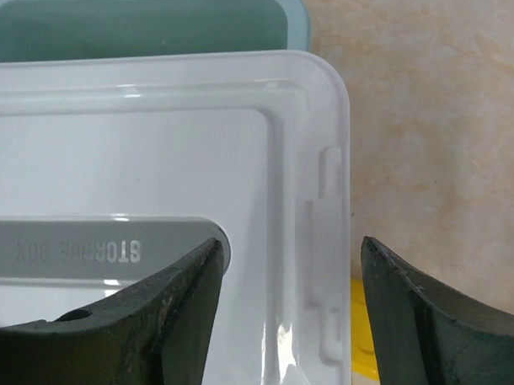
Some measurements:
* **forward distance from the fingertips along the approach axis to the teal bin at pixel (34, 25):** 164 mm
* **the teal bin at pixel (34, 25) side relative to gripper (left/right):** Left
